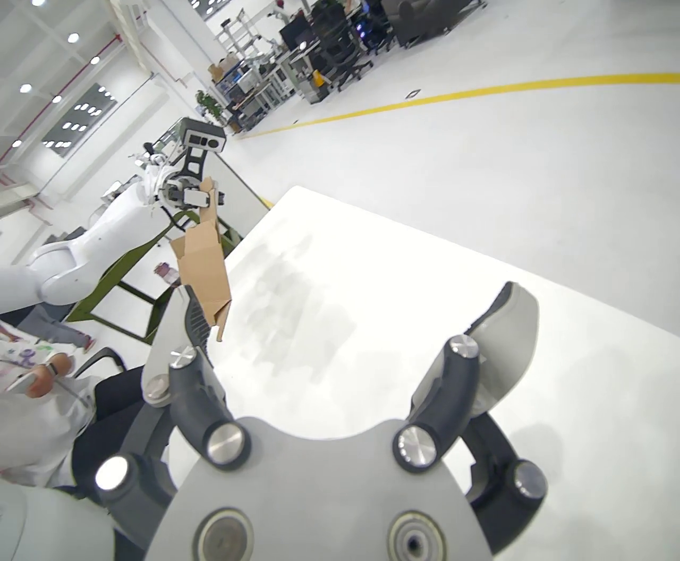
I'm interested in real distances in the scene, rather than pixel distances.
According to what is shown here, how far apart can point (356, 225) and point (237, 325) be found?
0.333 metres

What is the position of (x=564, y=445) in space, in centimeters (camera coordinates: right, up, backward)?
(17.9, -14.2, -17.6)

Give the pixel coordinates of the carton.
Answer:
[205, 268]

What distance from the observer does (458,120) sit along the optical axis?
5.386 feet

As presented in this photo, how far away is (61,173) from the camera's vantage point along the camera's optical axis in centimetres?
416.6

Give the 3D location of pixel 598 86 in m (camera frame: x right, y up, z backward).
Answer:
(1.345, 0.905, -1.132)

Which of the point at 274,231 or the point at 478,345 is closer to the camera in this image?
the point at 478,345

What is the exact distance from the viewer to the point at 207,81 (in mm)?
4280

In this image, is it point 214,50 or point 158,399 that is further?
point 214,50

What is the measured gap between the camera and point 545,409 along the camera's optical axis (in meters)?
0.196

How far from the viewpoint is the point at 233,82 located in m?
4.064

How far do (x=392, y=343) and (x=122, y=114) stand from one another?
6.387 m

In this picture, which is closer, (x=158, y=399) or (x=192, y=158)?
(x=158, y=399)

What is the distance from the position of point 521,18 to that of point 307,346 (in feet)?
11.202

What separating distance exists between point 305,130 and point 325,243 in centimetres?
332.7

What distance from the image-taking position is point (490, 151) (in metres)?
1.315

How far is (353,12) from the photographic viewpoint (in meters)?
3.026

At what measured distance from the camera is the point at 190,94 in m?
4.771
